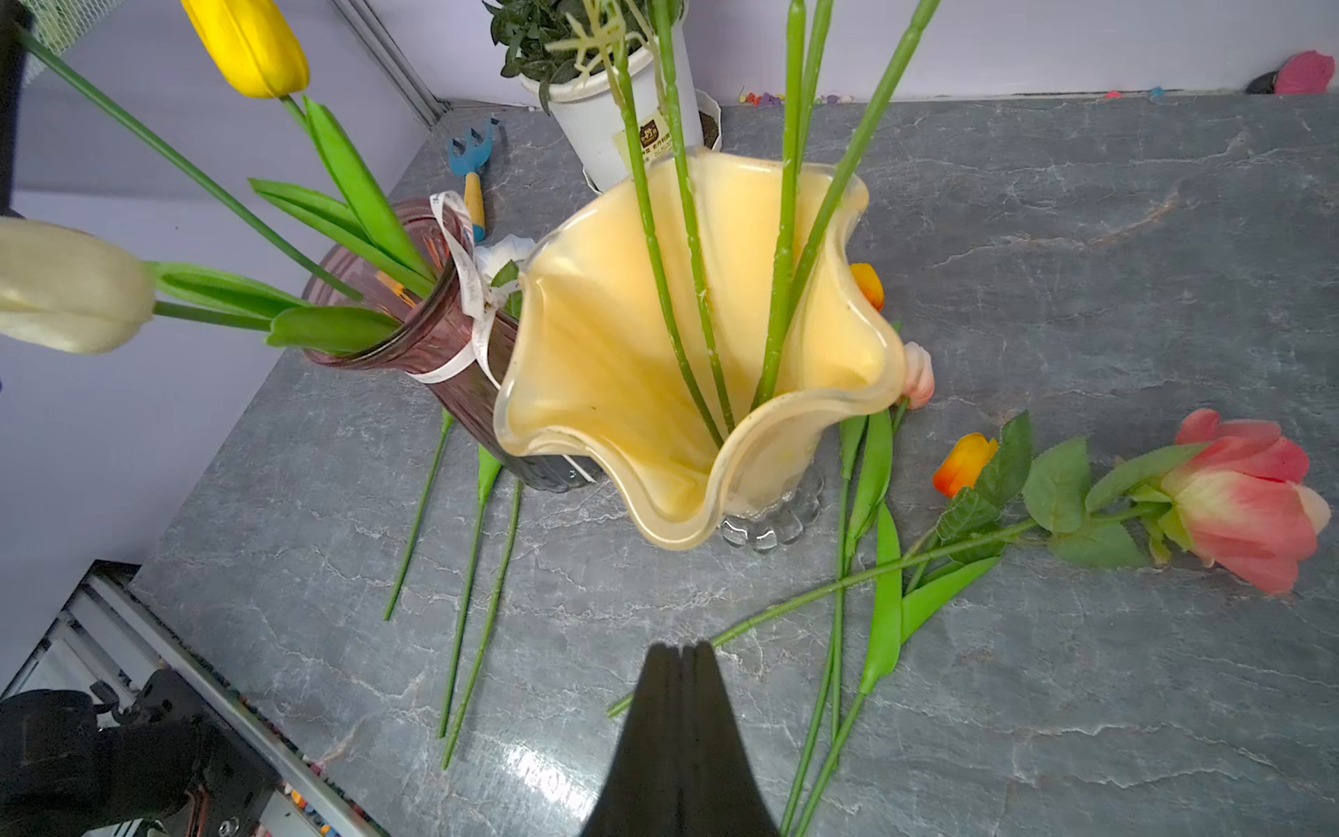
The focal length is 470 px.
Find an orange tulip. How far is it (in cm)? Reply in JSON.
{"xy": [964, 463], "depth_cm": 29.5}
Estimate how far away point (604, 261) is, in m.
0.202
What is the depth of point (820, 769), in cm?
28.1
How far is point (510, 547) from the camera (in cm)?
39.7
